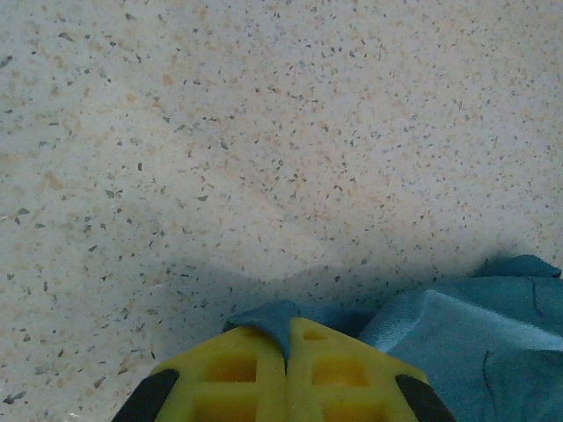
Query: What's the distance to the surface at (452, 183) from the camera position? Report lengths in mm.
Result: About 215 millimetres
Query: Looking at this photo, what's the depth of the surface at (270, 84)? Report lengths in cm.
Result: About 16.6 centimetres
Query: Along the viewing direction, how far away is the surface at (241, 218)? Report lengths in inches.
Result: About 6.2 inches
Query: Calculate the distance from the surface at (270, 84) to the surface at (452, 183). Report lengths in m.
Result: About 0.131 metres
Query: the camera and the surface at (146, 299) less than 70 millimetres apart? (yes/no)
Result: No
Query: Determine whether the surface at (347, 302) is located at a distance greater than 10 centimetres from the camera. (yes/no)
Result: Yes
